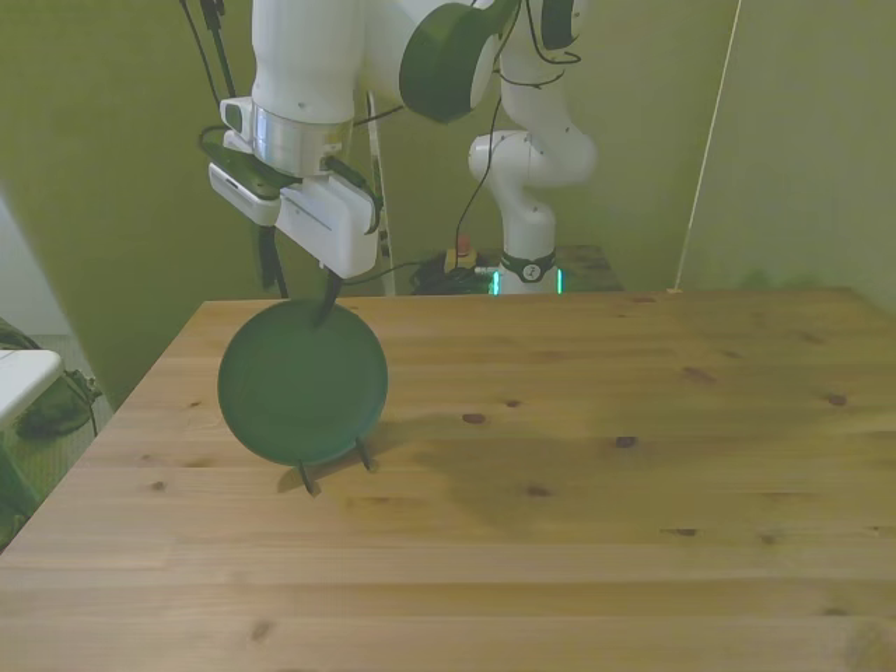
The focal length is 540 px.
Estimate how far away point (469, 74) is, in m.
0.46
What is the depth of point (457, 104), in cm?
48.0
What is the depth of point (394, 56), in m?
0.46
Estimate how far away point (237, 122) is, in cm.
49.4
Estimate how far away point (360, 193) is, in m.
0.47
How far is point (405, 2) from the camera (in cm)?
45.5
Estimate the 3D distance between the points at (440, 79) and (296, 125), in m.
0.13
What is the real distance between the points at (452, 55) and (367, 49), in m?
0.08
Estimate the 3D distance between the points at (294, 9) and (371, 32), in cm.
8.5
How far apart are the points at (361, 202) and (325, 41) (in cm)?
12.3
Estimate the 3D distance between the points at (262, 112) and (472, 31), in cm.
18.6
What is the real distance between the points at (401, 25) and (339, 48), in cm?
6.7
